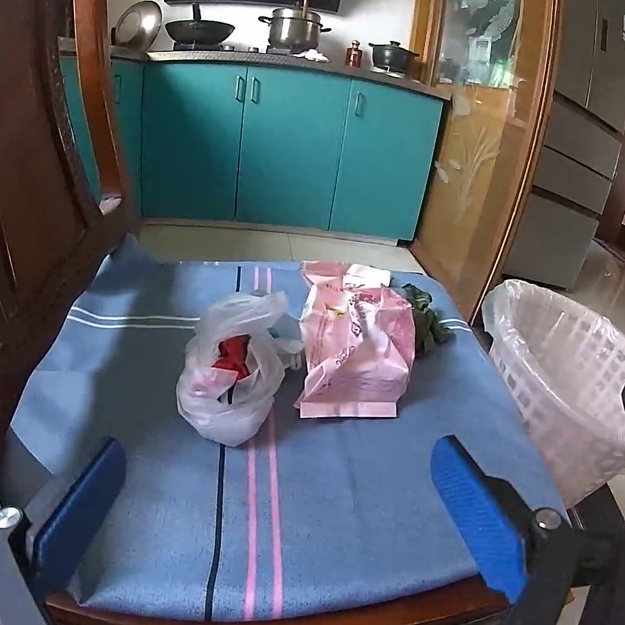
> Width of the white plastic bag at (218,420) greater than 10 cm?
Nope.
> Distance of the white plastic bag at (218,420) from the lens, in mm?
Looks like 235 mm.
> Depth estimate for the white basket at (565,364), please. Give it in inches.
It's about 17.0 in away.
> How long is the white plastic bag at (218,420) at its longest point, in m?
It's 0.101 m long.
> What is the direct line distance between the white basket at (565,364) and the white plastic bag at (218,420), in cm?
I'd say 50.3 cm.
